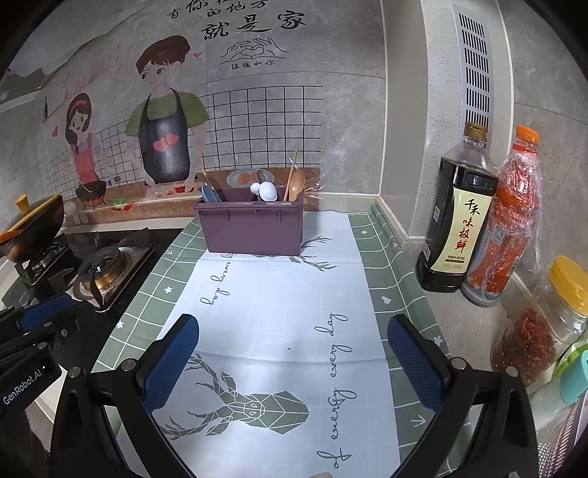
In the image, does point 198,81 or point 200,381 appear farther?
point 198,81

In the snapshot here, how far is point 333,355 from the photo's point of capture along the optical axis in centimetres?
24.5

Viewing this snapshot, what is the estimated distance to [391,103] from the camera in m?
0.372

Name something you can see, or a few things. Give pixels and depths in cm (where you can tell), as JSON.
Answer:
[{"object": "red-filled bottle", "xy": [505, 228]}, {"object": "soy sauce bottle", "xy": [458, 217], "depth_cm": 24.5}, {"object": "yellow-lidded jar", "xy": [544, 324]}, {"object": "mat", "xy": [279, 305], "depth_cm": 31.4}, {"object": "wooden spoon", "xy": [296, 186], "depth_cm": 40.0}, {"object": "purple utensil bin", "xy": [254, 230], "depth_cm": 38.4}]

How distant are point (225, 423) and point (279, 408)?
60 mm

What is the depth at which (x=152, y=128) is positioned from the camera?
44.4cm

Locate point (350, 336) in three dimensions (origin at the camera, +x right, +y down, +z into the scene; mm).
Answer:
(73, 109, 266)

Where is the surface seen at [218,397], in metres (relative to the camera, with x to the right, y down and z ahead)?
(-0.081, 0.161, 0.199)

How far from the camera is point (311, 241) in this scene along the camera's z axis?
45.1cm

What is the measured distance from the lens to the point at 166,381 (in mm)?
66

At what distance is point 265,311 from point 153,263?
0.872ft

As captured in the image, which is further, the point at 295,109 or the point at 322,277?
the point at 295,109

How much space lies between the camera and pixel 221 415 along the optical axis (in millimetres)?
181

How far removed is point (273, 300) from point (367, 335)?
0.141m

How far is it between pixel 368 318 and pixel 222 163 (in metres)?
0.461

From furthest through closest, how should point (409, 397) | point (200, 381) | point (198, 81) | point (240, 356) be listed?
1. point (198, 81)
2. point (240, 356)
3. point (200, 381)
4. point (409, 397)

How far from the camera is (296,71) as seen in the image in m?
0.372

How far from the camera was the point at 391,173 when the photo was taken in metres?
0.435
